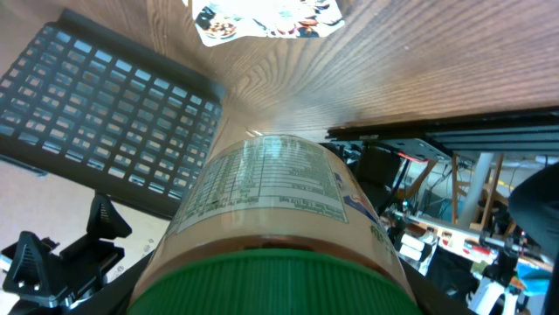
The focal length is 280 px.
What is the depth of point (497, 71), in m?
0.220
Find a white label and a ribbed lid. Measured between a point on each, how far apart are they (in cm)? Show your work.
White label: at (272, 174), depth ~ 8.3 cm
Ribbed lid: at (257, 281), depth ~ 5.6 cm
Difference across the image ~ 2.0 cm
Depth difference = 8.3 - 5.6 = 2.7 cm
Straight-line distance = sqrt(difference across the image**2 + depth difference**2) = sqrt(2.0**2 + 2.7**2) = 3.4 cm
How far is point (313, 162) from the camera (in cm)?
9.0
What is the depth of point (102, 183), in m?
0.477
